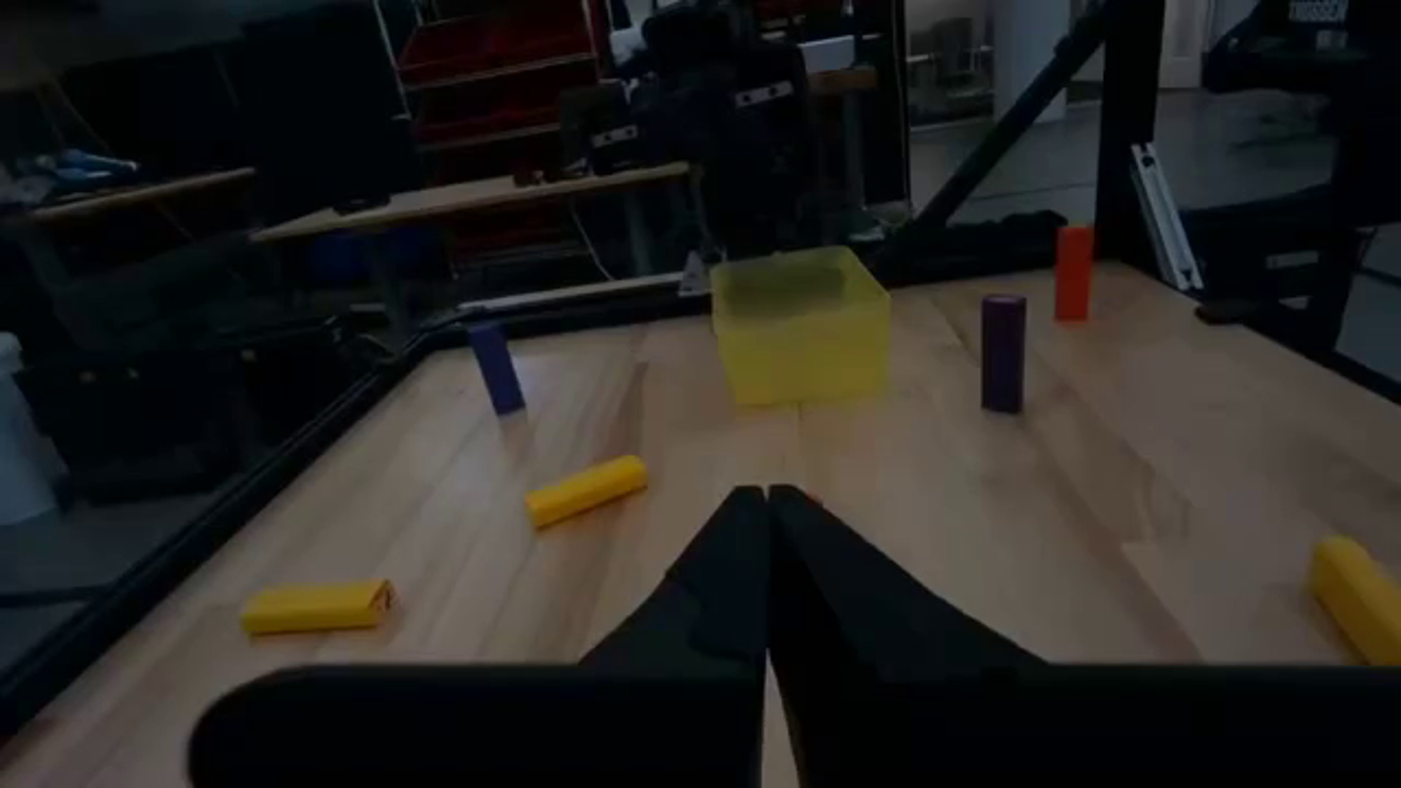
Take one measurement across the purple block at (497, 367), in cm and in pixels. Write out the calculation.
Real size: about 7.5 cm
Edges: (483, 325), (511, 410)
Size in the image = sqrt((511 - 483)^2 + (410 - 325)^2) = 89 px
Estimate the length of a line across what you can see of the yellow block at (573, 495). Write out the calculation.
Real size: about 7.5 cm
Edges: (529, 513), (645, 466)
Size in the image = sqrt((645 - 529)^2 + (513 - 466)^2) = 125 px
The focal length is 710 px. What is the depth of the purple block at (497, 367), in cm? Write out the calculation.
Depth = focal length * real size / size in the image = 710 * 7.5 / 89 = 59.8 cm
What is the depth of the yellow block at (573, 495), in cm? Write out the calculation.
Depth = focal length * real size / size in the image = 710 * 7.5 / 125 = 42.6 cm
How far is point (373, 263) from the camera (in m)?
3.312
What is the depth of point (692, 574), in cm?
7.5
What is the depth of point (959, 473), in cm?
40.9
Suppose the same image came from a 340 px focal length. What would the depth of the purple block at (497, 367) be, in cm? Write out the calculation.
Depth = focal length * real size / size in the image = 340 * 7.5 / 89 = 28.7 cm
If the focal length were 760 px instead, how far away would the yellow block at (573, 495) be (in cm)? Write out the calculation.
Depth = focal length * real size / size in the image = 760 * 7.5 / 125 = 45.6 cm
